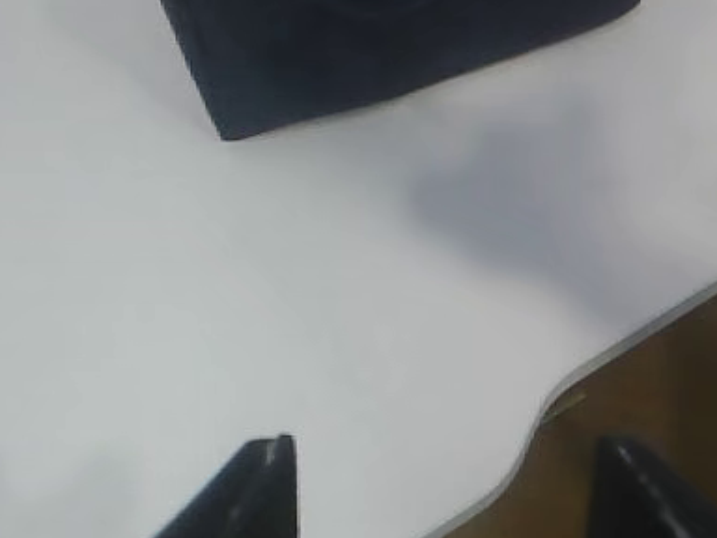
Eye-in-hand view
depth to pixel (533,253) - 0.390 m.
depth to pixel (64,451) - 0.372 m.
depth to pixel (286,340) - 0.384 m.
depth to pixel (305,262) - 0.402 m.
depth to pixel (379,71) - 0.413 m.
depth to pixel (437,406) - 0.362 m.
